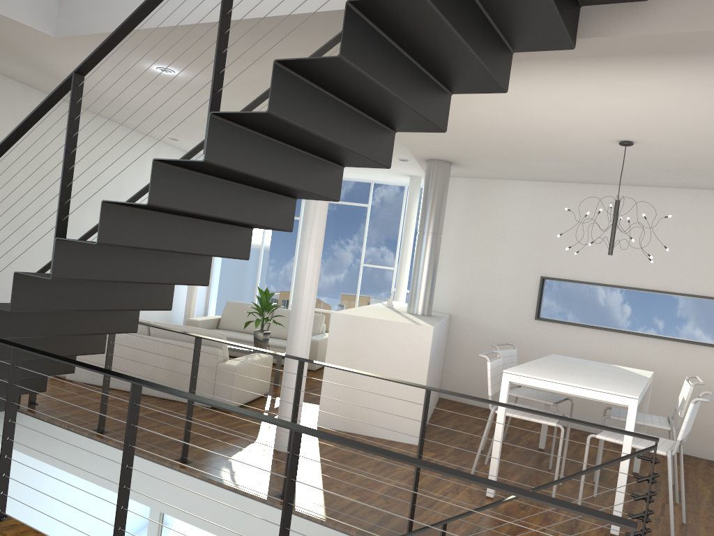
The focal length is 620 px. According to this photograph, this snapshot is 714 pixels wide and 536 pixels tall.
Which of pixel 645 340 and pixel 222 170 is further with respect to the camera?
pixel 645 340

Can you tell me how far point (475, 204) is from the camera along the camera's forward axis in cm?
607

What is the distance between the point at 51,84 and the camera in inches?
209

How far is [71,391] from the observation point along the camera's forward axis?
4.61 metres

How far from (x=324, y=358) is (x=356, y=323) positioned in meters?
2.61

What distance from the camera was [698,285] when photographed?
5.13 m

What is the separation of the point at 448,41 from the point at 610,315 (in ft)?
13.5

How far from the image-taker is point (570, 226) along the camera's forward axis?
18.5ft

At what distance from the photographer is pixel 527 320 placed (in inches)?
228

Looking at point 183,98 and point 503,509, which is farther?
point 183,98

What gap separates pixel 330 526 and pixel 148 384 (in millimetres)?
1234

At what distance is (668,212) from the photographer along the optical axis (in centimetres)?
525

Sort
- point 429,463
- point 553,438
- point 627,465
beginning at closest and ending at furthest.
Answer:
point 429,463, point 627,465, point 553,438

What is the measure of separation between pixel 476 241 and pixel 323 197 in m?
3.49

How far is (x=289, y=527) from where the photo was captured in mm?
1871

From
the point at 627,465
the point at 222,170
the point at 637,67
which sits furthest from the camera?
the point at 627,465

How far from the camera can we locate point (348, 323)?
4471 millimetres

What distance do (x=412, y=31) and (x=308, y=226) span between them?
6.22 feet

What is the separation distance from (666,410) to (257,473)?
364cm

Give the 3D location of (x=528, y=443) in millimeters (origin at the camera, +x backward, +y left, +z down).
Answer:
(-4821, -1341, 1242)

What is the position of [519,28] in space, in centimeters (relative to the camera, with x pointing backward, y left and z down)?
(-230, -60, -95)

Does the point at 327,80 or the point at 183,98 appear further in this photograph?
the point at 183,98

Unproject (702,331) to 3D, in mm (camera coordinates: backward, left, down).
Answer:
(-5181, -2896, 399)
